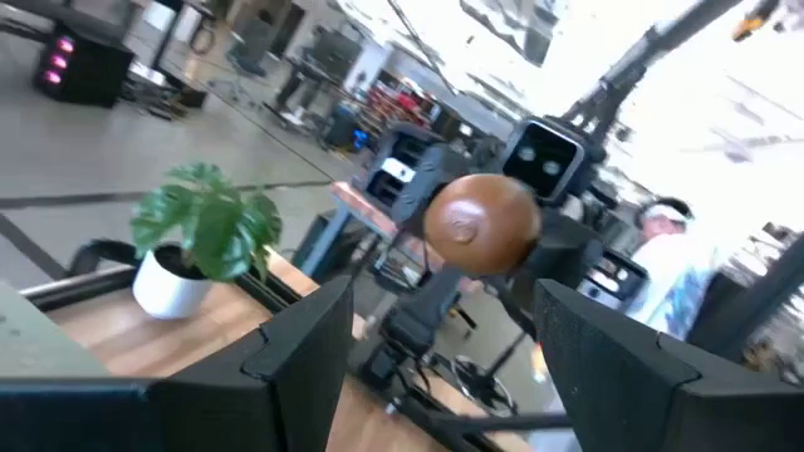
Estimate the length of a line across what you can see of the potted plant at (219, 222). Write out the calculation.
Physical span ≈ 18.4 cm
Endpoints: (143, 261), (268, 198)
Span in pixels = √((268 - 143)² + (261 - 198)²) = 140 px
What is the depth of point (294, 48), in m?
5.07
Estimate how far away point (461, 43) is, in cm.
471.7
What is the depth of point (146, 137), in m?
3.17
